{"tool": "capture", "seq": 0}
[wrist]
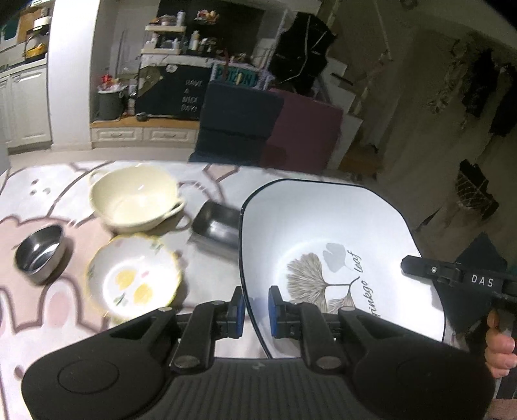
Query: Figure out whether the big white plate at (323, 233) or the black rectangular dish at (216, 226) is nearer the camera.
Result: big white plate
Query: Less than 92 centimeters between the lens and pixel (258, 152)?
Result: no
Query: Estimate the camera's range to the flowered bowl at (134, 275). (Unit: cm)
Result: 33.9
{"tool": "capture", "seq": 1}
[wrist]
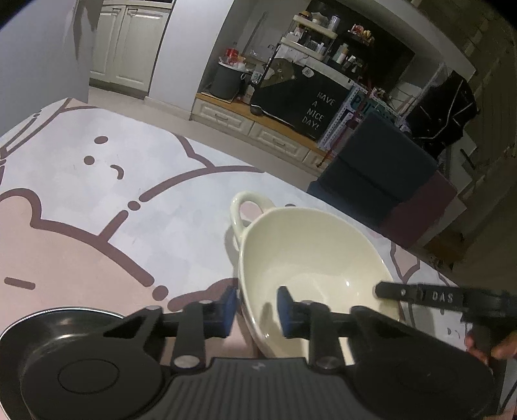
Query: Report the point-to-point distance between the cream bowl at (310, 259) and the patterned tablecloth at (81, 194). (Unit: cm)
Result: 24.8
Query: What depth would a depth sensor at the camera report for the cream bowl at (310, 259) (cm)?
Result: 23.6
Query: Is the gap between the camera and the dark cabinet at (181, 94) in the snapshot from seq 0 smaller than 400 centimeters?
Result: yes
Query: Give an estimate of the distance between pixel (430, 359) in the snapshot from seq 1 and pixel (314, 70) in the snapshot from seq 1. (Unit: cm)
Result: 184.8
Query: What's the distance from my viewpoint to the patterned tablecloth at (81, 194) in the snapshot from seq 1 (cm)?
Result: 20.0
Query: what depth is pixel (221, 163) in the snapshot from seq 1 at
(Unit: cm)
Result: 31.8
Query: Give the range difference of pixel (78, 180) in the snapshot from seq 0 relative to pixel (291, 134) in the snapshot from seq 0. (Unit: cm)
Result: -147.1
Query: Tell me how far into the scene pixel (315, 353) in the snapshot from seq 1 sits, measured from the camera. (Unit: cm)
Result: 6.4
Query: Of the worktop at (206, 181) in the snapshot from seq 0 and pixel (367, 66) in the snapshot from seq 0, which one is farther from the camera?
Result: pixel (367, 66) in the snapshot from seq 0
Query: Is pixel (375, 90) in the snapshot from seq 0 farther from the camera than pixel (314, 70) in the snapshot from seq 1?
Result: yes
